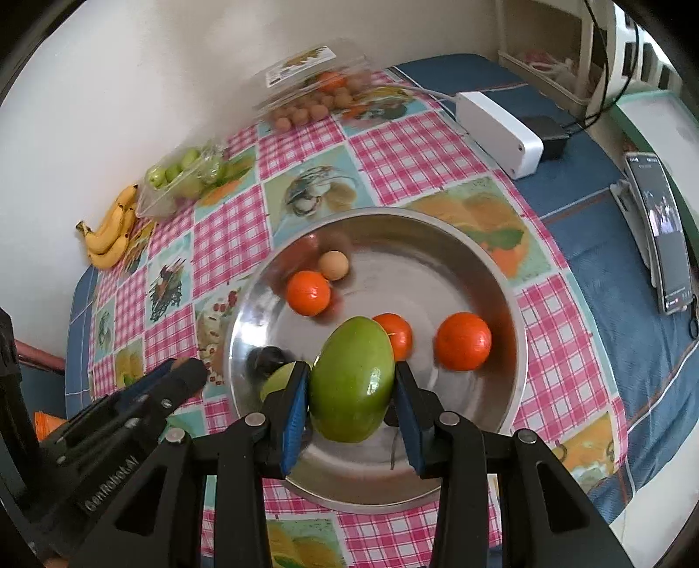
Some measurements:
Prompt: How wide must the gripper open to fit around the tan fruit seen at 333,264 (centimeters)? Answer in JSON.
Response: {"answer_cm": 2.5}

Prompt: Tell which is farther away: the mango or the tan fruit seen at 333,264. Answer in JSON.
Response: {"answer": "tan fruit"}

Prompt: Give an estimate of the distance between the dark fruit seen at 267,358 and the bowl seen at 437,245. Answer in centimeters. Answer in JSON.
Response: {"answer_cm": 16.4}

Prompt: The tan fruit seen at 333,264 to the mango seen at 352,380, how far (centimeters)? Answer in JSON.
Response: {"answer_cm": 13.4}

